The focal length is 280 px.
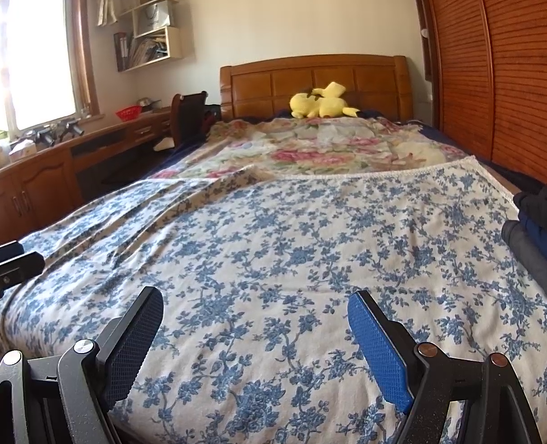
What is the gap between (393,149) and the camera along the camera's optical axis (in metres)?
1.128

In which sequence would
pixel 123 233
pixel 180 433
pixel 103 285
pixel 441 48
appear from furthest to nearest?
pixel 441 48 → pixel 123 233 → pixel 103 285 → pixel 180 433

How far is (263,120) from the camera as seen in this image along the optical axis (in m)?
1.807

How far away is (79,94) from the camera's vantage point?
5.170ft

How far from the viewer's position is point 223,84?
6.470ft

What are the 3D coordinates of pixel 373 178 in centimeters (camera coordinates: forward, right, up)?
(81.7, 31.1, 13.3)

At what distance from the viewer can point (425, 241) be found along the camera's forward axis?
48.7cm

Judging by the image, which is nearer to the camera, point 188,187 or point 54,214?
point 188,187

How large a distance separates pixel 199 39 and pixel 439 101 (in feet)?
6.189

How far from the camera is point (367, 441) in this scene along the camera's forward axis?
18.3 cm

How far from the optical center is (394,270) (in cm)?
42.6

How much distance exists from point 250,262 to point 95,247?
15.97 inches

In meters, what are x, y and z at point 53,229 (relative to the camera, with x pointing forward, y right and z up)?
(0.665, -0.683, -0.029)

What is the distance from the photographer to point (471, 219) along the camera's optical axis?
0.517 metres

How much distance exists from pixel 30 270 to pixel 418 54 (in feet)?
7.806

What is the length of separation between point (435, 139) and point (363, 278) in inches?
45.10

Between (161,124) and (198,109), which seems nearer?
(198,109)

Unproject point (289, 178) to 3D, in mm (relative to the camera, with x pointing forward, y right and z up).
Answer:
(901, 51, 142)

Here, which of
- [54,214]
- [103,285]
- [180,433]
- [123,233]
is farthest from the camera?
[54,214]

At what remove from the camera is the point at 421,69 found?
1.682 m

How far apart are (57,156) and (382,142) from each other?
5.396 ft

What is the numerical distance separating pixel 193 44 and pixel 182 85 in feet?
1.270

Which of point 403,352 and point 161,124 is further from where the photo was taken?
point 161,124
